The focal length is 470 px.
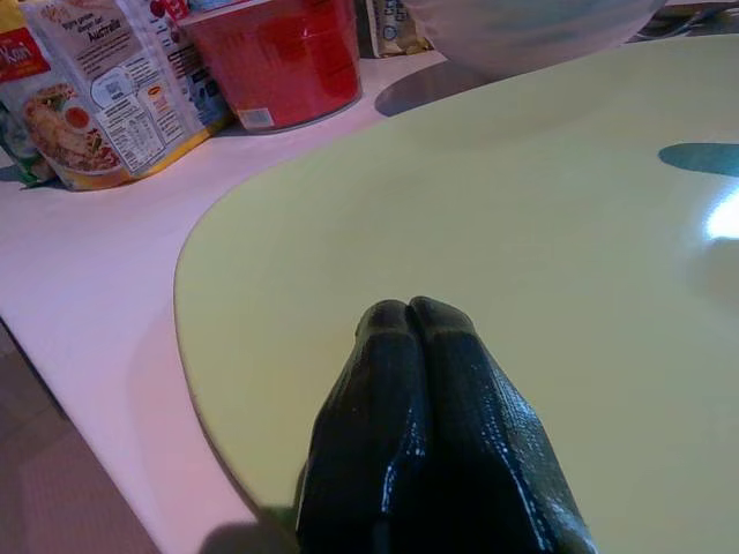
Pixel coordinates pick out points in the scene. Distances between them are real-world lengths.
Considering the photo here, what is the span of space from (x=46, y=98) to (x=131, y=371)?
0.764ft

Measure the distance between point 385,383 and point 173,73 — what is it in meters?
0.351

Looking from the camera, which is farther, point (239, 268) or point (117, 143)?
point (117, 143)

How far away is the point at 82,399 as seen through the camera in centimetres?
15.2

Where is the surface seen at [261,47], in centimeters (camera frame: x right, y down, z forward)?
(-7.4, -15.2, 30.8)

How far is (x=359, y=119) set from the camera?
0.331m

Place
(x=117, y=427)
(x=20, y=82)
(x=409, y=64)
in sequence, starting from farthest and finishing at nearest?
(x=409, y=64), (x=20, y=82), (x=117, y=427)

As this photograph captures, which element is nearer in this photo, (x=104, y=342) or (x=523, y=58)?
(x=104, y=342)

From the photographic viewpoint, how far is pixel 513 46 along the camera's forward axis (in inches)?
9.28

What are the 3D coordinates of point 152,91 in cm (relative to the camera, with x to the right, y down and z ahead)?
(-15.5, -13.1, 32.8)

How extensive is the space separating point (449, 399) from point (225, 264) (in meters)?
0.107

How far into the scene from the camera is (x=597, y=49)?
24.2 cm

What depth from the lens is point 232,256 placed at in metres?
0.156

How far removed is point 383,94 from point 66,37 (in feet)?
0.689

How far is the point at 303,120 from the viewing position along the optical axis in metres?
0.345

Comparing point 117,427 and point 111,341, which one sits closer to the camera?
point 117,427

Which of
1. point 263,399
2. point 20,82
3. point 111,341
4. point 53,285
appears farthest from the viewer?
point 20,82

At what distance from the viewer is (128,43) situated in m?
0.308

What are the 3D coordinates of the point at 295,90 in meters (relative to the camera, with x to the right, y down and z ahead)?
(-0.055, -0.132, 0.330)

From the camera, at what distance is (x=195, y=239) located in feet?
0.546

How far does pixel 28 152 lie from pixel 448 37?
0.334m

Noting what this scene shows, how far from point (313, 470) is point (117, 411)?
4.20 inches

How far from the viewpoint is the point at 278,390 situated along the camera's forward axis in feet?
0.362
